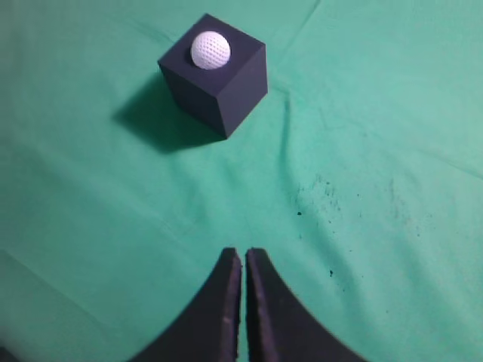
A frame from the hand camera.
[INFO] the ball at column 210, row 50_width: 4.0 centimeters
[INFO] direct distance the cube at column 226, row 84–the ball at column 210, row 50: 3.7 centimeters
